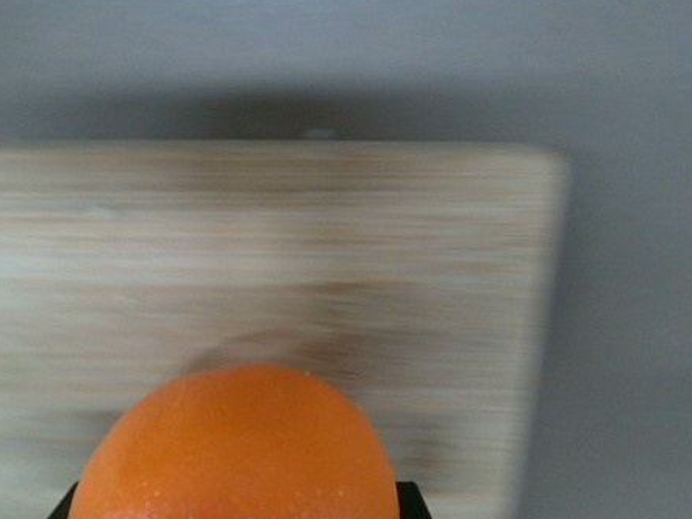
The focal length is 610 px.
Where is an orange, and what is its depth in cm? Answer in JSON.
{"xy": [235, 518], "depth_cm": 11.1}
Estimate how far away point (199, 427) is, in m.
0.122
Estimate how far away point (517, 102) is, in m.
0.157
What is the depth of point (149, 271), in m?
0.162
